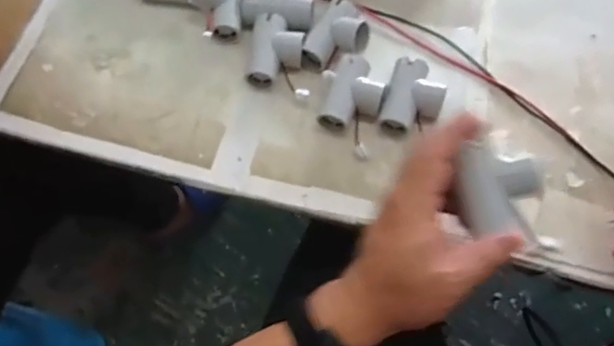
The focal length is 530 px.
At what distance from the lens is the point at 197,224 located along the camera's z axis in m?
1.25

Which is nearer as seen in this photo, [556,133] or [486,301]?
[556,133]

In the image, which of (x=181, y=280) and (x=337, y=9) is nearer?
(x=337, y=9)

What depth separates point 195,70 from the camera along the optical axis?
55.9cm

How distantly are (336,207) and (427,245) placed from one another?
15.5 cm

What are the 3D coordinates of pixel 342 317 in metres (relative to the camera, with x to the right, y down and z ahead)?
(0.024, 0.100, 0.368)

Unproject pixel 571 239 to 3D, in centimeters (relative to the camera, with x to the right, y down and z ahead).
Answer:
(23.8, 6.0, 47.9)

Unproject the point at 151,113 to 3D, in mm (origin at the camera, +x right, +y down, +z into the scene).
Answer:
(-159, -61, 544)

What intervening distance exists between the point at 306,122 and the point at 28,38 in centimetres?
33.0

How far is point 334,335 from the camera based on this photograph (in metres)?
0.37

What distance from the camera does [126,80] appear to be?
1.840 feet

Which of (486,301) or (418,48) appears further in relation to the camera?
(486,301)

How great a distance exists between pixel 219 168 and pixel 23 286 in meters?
0.92

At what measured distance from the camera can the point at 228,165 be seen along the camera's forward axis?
520mm

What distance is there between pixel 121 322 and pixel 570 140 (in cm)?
101.8

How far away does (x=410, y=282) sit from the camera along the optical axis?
1.171 ft

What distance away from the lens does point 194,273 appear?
123.2cm

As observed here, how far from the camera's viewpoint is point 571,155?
51.0 cm

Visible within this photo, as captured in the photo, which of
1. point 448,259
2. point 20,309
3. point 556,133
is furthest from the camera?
point 20,309

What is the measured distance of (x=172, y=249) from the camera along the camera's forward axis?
123.2 cm

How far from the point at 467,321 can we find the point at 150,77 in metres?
0.92

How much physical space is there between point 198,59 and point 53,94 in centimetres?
15.8

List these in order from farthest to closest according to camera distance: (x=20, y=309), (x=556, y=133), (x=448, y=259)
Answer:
1. (x=20, y=309)
2. (x=556, y=133)
3. (x=448, y=259)
